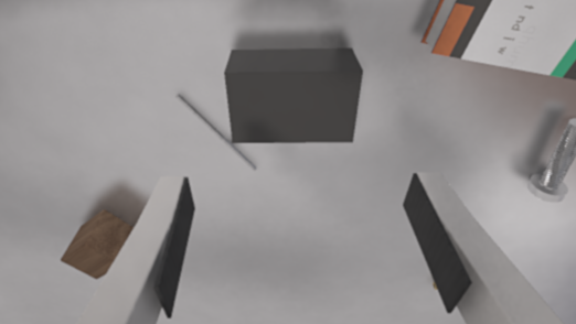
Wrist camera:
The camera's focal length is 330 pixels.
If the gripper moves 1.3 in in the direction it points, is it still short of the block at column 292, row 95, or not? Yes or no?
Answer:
yes
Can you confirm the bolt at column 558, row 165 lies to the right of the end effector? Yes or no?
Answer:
yes
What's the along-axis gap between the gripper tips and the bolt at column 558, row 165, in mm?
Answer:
83
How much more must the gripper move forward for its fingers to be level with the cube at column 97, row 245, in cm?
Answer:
7.4
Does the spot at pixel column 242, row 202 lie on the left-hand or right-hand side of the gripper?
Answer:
left
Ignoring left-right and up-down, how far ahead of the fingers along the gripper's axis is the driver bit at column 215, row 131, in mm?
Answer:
103
